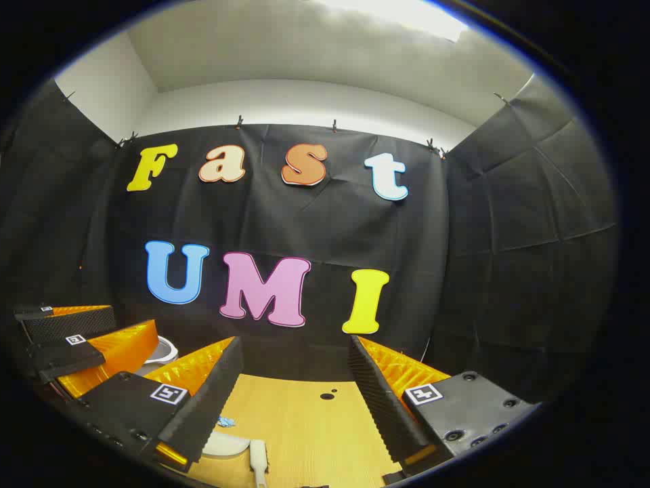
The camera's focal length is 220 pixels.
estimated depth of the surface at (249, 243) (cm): 79
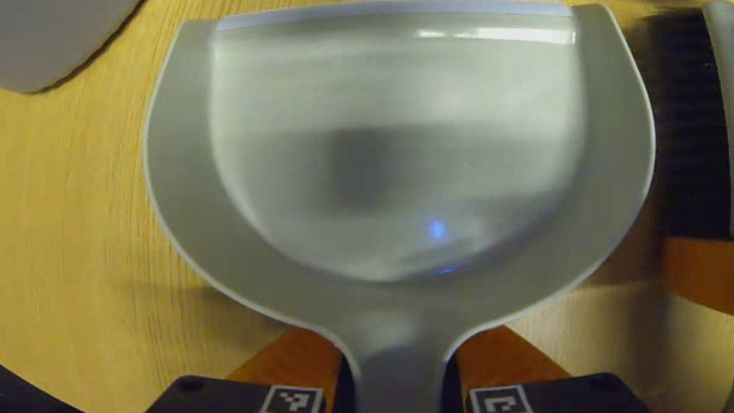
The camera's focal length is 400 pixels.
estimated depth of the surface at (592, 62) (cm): 13
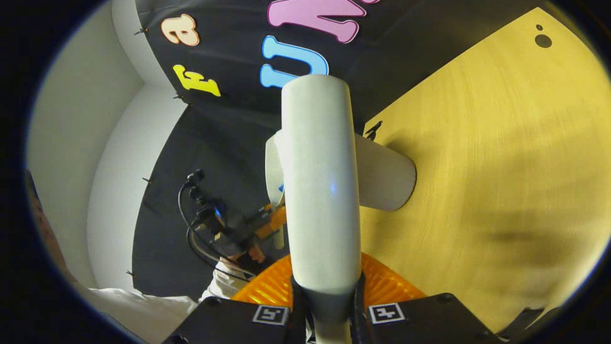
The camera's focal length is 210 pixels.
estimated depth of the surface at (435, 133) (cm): 49
